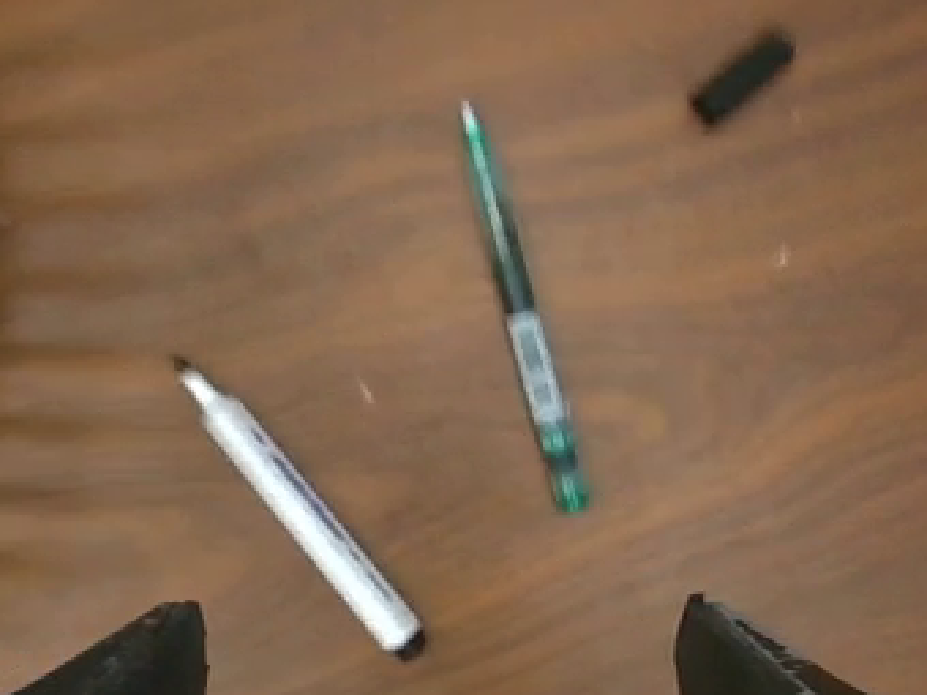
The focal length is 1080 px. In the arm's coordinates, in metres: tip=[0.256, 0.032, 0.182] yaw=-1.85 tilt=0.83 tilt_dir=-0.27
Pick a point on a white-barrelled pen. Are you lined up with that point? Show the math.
White-barrelled pen: pixel (257, 459)
Where the gripper would land if lowered vertically: (449, 531)
Offset right in the picture ≈ -0.055 m
Offset up in the picture ≈ 0.022 m
Picture right, in the arm's axes = (cos(yaw), sin(yaw)) = (cos(-1.85), sin(-1.85)) = (-0.276, -0.961)
Picture up, in the arm's axes = (-sin(yaw), cos(yaw)) = (0.961, -0.276)
Move = offset right × picture right + offset up × picture up = -0.055 × (-0.276, -0.961) + 0.022 × (0.961, -0.276) = (0.036, 0.047) m
Target = tip + move = (0.256, 0.032) + (0.036, 0.047) = (0.292, 0.079) m
Length of the move = √(0.036² + 0.047²) = 0.059 m
Lined up (within 0.02 m)? 0.059 ≥ 0.02, so no
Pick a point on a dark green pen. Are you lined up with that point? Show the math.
Dark green pen: pixel (549, 412)
Where the gripper would land if lowered vertically: (449, 531)
Offset right in the picture ≈ 0.029 m
Offset up in the picture ≈ 0.035 m
Picture right, in the arm's axes = (cos(yaw), sin(yaw)) = (cos(-1.85), sin(-1.85)) = (-0.276, -0.961)
Picture up, in the arm's axes = (-sin(yaw), cos(yaw)) = (0.961, -0.276)
Move = offset right × picture right + offset up × picture up = 0.029 × (-0.276, -0.961) + 0.035 × (0.961, -0.276) = (0.026, -0.038) m
Target = tip + move = (0.256, 0.032) + (0.026, -0.038) = (0.282, -0.006) m
Length of the move = √(0.026² + (-0.038)²) = 0.046 m
Lined up (within 0.02 m)? 0.046 ≥ 0.02, so no
